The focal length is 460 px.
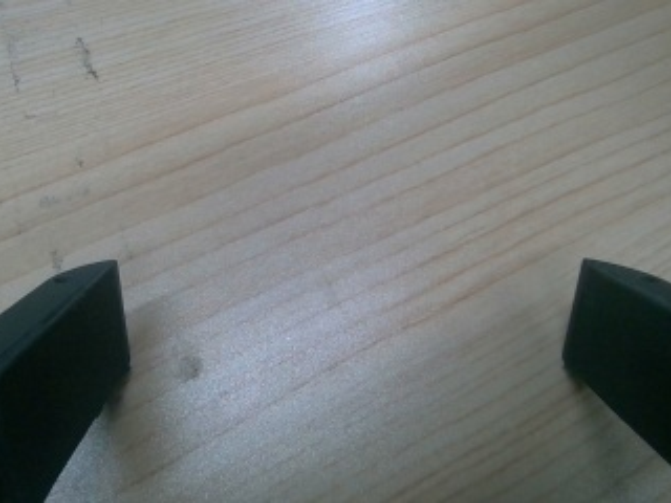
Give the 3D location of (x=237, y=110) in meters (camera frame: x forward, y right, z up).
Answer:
(0.129, -0.028, 0.041)

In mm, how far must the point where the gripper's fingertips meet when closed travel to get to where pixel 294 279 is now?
12

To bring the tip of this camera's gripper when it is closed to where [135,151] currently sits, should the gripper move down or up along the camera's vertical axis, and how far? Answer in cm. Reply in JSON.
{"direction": "up", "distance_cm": 3.5}

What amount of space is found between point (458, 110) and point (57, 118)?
115 millimetres

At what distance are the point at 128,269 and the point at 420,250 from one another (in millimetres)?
71

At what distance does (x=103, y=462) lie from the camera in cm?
8.8

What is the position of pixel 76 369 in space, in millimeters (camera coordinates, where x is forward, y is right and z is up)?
(66, -40, -18)

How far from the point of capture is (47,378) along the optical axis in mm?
59

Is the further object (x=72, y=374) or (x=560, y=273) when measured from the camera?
(x=560, y=273)

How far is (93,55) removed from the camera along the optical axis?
0.134 metres

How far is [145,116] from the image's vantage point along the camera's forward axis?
0.125m

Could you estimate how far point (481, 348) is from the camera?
105mm

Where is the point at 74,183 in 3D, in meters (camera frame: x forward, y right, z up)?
(0.114, -0.069, 0.018)

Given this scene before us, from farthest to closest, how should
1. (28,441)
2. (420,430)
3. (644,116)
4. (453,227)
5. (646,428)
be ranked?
(644,116)
(453,227)
(420,430)
(646,428)
(28,441)

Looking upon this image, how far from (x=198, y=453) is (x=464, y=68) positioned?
0.129 meters

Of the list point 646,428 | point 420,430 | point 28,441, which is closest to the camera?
point 28,441

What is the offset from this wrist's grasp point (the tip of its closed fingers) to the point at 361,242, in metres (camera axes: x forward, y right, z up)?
(0.000, 0.006, 0.010)

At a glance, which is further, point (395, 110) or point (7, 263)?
point (395, 110)

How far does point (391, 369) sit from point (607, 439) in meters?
0.047

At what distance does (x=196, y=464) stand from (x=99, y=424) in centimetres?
2.2

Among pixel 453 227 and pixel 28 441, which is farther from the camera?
pixel 453 227

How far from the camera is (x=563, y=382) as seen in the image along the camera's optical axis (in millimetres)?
104

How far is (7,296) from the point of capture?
0.100 metres

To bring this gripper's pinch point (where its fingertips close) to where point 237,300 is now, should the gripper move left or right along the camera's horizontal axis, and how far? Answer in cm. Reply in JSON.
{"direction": "left", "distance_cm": 2.3}

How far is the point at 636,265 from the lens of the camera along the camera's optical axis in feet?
0.387

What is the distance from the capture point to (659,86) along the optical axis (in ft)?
0.472
